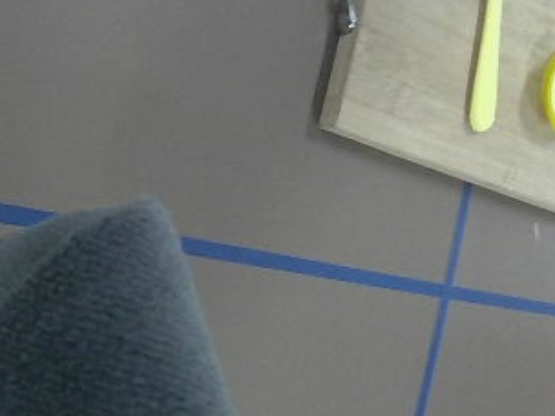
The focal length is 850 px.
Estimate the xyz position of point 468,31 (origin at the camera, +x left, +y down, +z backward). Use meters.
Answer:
(-0.130, -0.121, -0.604)

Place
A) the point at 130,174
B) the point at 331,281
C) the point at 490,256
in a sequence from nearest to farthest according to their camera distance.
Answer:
the point at 130,174
the point at 331,281
the point at 490,256

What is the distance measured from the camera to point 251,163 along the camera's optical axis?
512 mm

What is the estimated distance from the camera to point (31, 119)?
418mm

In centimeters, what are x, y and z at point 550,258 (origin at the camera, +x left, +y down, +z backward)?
(-22.3, 4.2, -72.8)

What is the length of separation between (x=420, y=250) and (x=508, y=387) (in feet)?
0.556

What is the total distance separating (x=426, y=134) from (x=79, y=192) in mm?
255

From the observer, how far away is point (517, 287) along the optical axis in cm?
70.3

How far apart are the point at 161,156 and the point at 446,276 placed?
0.268m

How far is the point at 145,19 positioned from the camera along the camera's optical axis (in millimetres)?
454

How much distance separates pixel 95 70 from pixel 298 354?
0.232 meters

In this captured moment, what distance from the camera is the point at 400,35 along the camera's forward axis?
0.561 metres

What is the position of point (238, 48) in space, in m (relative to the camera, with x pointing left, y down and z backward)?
(0.023, -0.093, -0.497)

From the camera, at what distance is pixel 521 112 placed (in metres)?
0.654

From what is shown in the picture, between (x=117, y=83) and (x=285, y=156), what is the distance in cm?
12.6

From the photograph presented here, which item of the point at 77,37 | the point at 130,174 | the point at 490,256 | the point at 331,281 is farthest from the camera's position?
the point at 490,256

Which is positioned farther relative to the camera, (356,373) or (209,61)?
(356,373)

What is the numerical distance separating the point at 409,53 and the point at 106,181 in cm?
23.0

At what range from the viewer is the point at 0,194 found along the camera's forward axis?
0.412 metres

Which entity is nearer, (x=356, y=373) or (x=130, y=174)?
(x=130, y=174)

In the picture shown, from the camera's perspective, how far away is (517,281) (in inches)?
27.64

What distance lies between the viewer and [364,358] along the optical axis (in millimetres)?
596
